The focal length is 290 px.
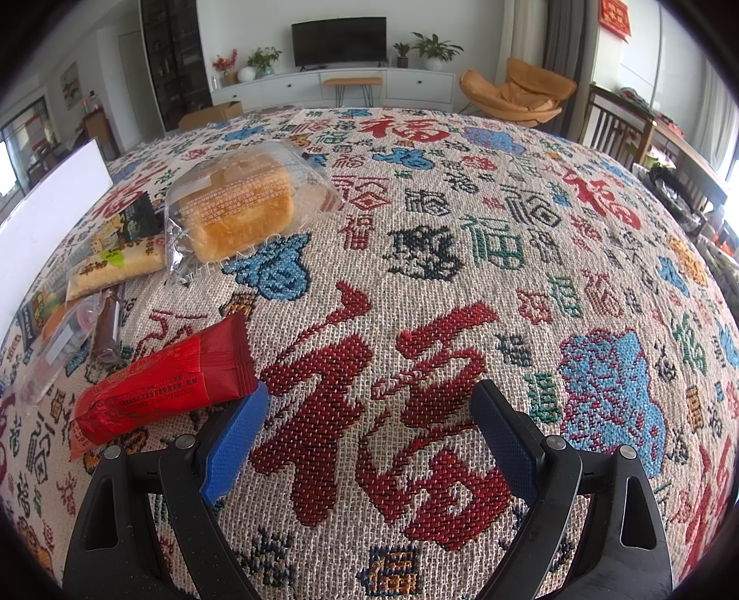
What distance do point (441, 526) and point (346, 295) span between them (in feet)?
0.391

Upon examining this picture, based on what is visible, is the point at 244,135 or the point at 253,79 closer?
the point at 244,135

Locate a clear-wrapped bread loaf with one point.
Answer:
(240, 207)

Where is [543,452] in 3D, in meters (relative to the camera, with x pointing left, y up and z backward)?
(-0.050, -0.041, -0.061)

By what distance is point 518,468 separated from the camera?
0.211 ft

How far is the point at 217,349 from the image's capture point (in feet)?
0.318

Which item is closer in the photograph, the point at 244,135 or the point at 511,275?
the point at 511,275

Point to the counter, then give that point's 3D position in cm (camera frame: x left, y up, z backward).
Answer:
(415, 258), at (-3.0, 2.8, -16.7)

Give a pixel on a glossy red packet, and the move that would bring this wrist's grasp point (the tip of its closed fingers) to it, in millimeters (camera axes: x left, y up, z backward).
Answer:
(171, 383), offset (76, 7, 41)

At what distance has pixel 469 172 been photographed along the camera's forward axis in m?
0.236

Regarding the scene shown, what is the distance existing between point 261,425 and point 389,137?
0.326 metres

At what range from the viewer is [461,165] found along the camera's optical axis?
0.245 metres

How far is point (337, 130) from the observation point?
0.318m

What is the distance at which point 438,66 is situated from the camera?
5.953 feet

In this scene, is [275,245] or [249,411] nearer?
[249,411]

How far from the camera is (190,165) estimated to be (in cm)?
29.3

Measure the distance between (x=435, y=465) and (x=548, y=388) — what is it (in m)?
0.066

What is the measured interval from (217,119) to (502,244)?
2.851m

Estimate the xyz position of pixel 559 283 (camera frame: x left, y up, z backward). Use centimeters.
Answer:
(-12.4, 1.4, -15.3)

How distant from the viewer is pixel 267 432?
4.16 inches
